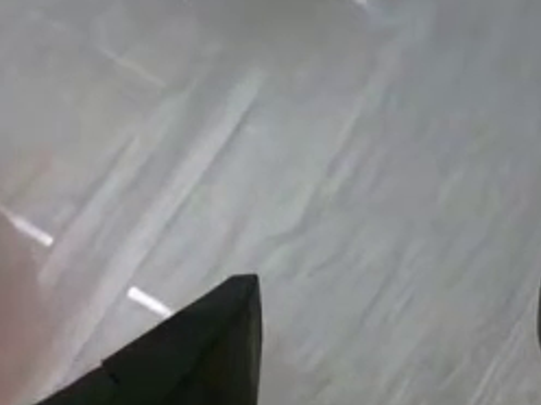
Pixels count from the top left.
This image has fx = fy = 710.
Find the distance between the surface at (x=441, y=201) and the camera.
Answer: 29.3 cm
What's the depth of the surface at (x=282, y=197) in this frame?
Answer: 28.6 cm
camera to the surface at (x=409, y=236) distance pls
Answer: 28.8 cm
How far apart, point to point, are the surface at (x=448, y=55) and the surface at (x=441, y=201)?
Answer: 6.7 cm
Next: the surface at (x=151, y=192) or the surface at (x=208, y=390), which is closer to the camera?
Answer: the surface at (x=208, y=390)
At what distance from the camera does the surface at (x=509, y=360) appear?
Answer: 28.2 cm
